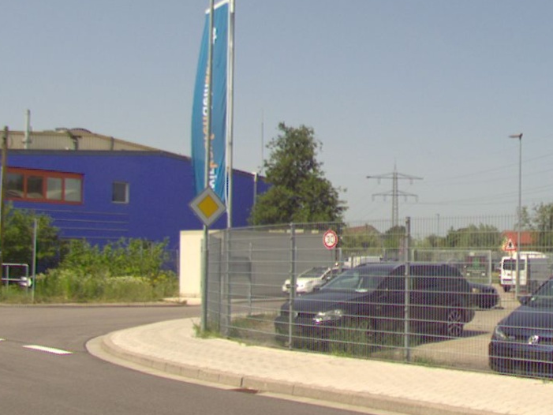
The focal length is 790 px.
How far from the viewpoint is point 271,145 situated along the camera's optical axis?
4896 centimetres

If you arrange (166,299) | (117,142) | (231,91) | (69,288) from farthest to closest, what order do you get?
(117,142)
(166,299)
(69,288)
(231,91)

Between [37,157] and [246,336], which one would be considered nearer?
[246,336]

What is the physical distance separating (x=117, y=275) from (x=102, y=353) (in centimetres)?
2338

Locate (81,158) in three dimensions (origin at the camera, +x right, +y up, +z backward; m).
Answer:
(-10.16, 2.49, -44.14)

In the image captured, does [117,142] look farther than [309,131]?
Yes

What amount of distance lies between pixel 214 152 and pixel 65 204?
2583cm

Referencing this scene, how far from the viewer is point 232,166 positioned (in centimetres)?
1919

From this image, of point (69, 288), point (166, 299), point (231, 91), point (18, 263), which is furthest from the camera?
point (18, 263)

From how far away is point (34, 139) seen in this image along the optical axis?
166ft

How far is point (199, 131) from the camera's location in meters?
19.8

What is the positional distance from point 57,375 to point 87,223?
3316cm

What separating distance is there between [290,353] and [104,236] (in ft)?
110

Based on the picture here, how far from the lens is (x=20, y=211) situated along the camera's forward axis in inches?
1647

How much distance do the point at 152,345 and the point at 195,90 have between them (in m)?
7.39

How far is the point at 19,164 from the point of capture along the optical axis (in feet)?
138

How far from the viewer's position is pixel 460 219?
34.5ft

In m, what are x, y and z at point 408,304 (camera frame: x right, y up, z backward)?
(1.87, -1.35, -10.97)

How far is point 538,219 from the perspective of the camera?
961 cm

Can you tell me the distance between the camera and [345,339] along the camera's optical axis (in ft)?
40.7

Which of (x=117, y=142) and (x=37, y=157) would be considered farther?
(x=117, y=142)

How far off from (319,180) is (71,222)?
14399 millimetres

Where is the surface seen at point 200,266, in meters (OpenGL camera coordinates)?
(-3.18, -2.50, -34.96)
